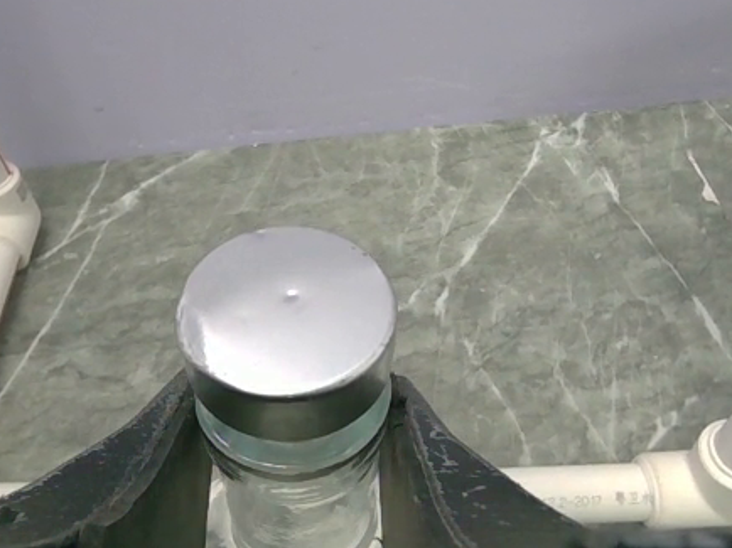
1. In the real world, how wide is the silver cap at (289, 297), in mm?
31 mm.
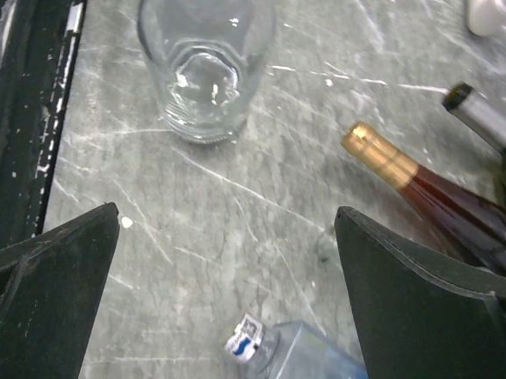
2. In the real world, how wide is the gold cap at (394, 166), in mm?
26 mm.
